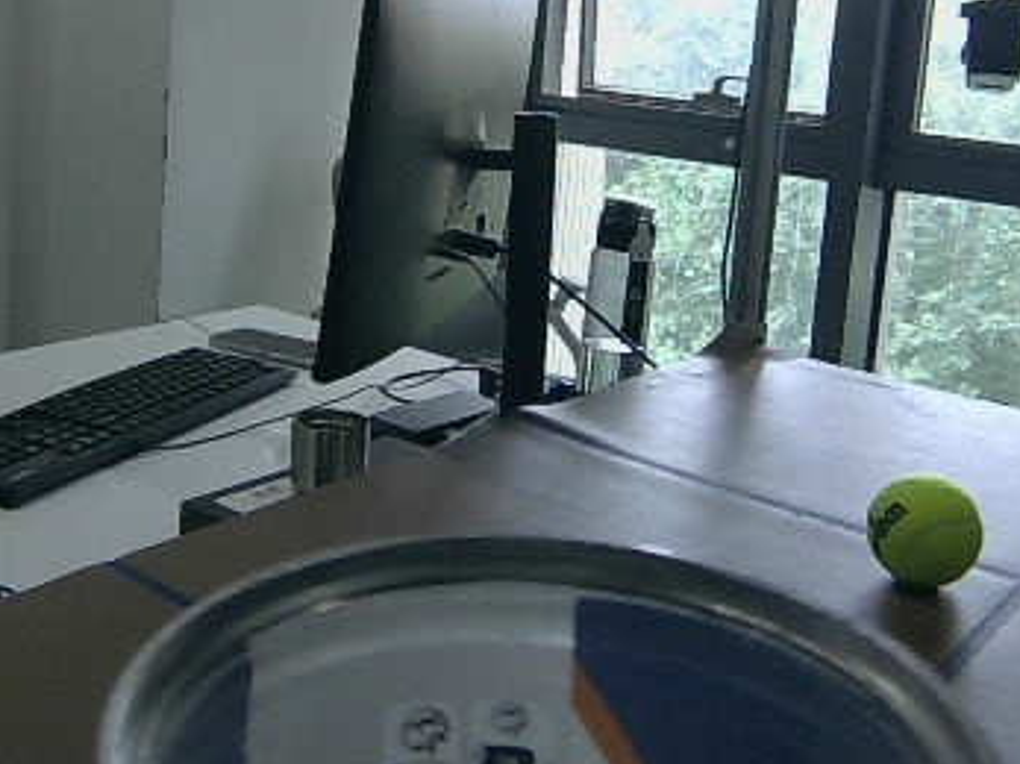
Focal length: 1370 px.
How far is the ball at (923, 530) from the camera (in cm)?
77.4
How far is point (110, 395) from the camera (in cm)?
138.1
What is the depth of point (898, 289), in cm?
279.9
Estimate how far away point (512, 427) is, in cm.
109.0
